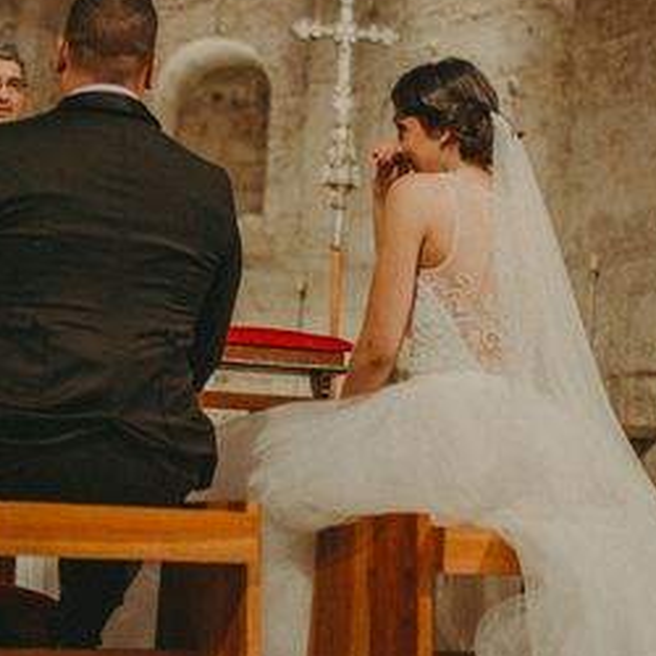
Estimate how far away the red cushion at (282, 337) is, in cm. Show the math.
Edges: (228, 335), (351, 344)
Actual size: about 33.1 cm
Apparent size = sqrt((351 - 228)^2 + (344 - 335)^2) = 123 px
Focal length: about 1830 px
Distance from the camera = focal length * actual size / apparent size = 1830 * 33.1 / 123 = 492.5 cm
